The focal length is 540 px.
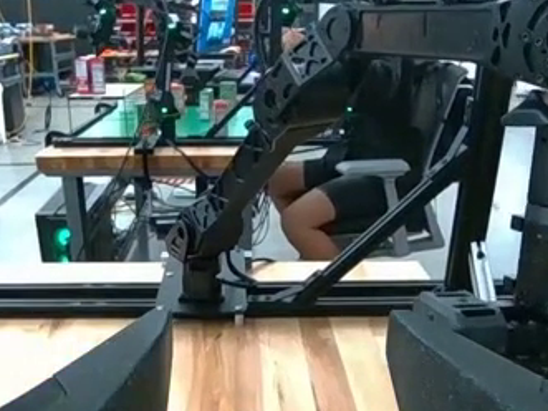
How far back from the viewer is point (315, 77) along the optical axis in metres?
0.490

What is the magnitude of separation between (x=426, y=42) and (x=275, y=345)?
1.398 ft

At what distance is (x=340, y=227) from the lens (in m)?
1.976

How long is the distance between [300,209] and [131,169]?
2.085 feet

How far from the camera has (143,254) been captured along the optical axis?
2594 mm

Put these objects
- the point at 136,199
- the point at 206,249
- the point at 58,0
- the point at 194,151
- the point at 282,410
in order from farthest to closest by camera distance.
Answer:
the point at 58,0 > the point at 136,199 > the point at 194,151 > the point at 206,249 > the point at 282,410

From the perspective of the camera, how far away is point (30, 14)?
5333mm

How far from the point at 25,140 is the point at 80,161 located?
4.281 meters

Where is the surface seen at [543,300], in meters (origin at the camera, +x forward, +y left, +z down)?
(0.335, -0.164, 0.059)

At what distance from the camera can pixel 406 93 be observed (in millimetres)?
1924

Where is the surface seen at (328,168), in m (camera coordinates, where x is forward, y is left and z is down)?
(2.082, -0.203, -0.138)

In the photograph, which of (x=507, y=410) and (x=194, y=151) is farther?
(x=194, y=151)

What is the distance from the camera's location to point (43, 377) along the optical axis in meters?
0.605

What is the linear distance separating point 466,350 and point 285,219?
1.977 meters

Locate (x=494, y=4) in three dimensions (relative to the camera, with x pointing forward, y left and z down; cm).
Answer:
(34.9, -13.5, -12.4)

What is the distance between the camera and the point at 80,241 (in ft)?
6.096

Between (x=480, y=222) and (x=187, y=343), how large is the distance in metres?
0.416

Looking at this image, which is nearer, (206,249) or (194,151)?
(206,249)

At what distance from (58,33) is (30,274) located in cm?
532.6

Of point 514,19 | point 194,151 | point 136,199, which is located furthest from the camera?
point 136,199

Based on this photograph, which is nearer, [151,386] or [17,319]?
[151,386]

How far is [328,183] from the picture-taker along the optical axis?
202.2 centimetres

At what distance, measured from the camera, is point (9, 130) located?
541.8cm
